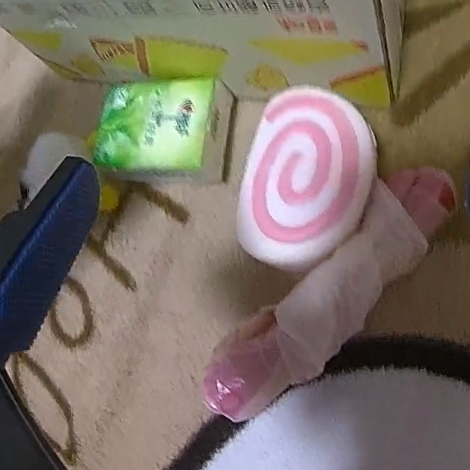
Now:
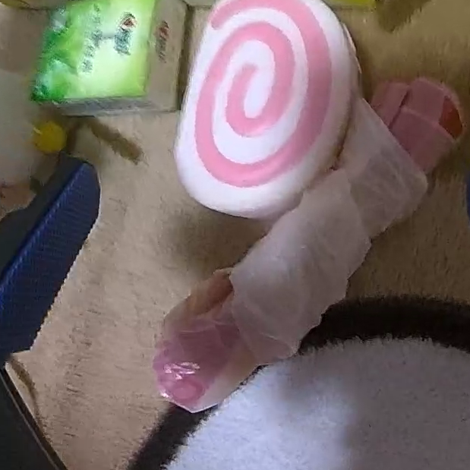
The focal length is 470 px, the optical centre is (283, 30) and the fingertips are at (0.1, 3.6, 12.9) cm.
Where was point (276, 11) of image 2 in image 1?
[318, 112]
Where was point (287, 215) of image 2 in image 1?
[321, 265]
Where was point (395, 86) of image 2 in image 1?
[406, 173]
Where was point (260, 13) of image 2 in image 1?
[305, 113]
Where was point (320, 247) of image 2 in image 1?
[348, 287]
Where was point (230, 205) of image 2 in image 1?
[276, 257]
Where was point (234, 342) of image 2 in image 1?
[275, 362]
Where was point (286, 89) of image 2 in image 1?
[325, 171]
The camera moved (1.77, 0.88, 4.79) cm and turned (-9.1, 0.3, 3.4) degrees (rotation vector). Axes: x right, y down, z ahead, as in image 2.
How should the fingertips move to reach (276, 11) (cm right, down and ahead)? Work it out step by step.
Same point in image 1: (318, 112)
Lens distortion: small
With the camera's turn undone = (318, 112) rotated by (9.1, -0.3, -3.4) degrees = (318, 34)
Shift in x = 318 - 276 = 42 px
Pixels from centre = 318 - 283 = 35 px
Depth = (focal length * move right - pixels from centre * move ahead) / shift = (470 * 1.77 - 35 * 4.79) / 42 = (831.9 - 167.65) / 42 = 664.25 / 42 = 15.8 cm
Right of the camera = (x - centre x) * depth / focal length = (276 - 283) * 15.8 / 470 = -0.2 cm
Down from the camera = (y - centre y) * depth / focal length = (11 - 30) * 15.8 / 470 = -0.6 cm
Offset = (right, down, depth) - fingertips = (-0.2, -0.6, 15.8) - (0.1, 3.6, 12.9) = (-0.3, -4.2, 2.9) cm
Between the fingers? no
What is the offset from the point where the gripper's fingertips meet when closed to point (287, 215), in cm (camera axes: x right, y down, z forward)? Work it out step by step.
Same point in image 1: (321, 265)
Lens distortion: too large to triangulate
Estimated depth ≈ 13.3 cm
Right of the camera ≈ 0.1 cm
Down from the camera ≈ 5.5 cm
Offset = (right, down, depth) - fingertips = (0.1, 5.5, 13.3) - (0.1, 3.6, 12.9) = (0.0, 1.9, 0.4) cm
Between the fingers? no
